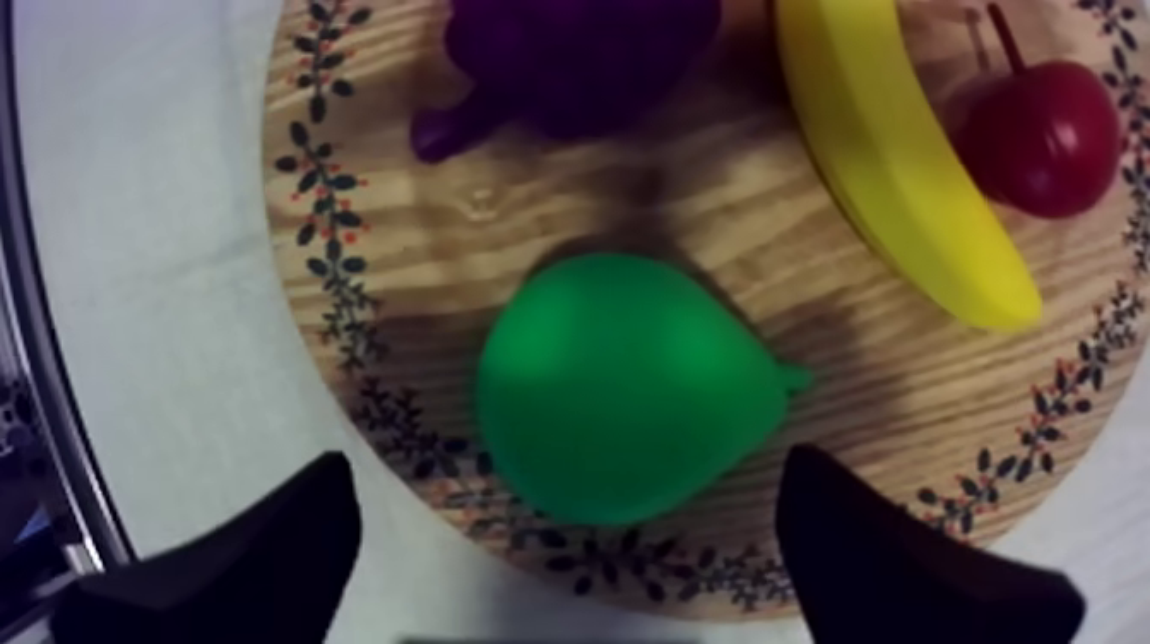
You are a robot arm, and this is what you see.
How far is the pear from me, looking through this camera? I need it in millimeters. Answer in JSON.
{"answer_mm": 139}
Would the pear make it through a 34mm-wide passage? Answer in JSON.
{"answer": false}
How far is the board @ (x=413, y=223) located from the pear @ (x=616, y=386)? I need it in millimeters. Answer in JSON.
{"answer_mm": 82}
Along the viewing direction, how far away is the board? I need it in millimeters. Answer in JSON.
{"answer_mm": 182}
